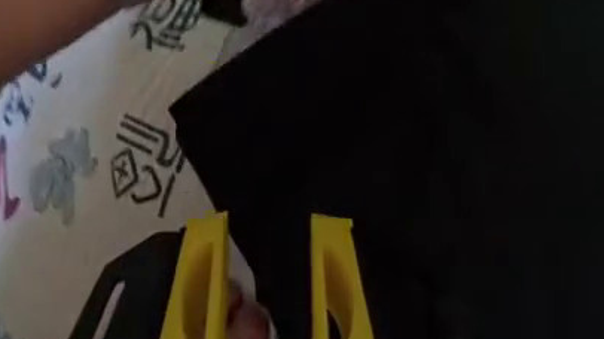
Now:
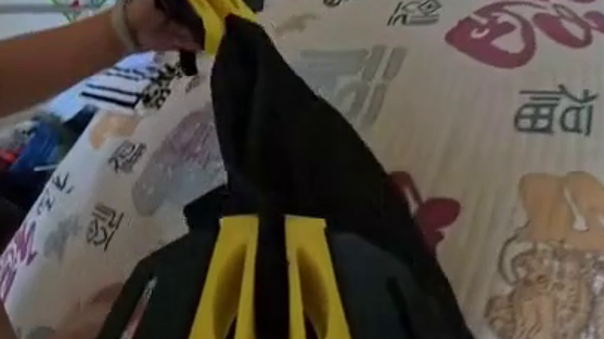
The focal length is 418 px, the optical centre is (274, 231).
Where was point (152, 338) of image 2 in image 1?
on the gripper
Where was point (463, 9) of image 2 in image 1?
out of view
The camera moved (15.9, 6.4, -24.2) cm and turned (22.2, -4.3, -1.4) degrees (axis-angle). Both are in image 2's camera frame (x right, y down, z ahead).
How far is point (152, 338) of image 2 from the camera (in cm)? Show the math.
In image 1: it moves with the camera, so can't triangulate
Depth: about 8.1 cm
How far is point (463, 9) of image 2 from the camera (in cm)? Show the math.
In image 1: out of view, so can't triangulate
Depth: about 40.1 cm
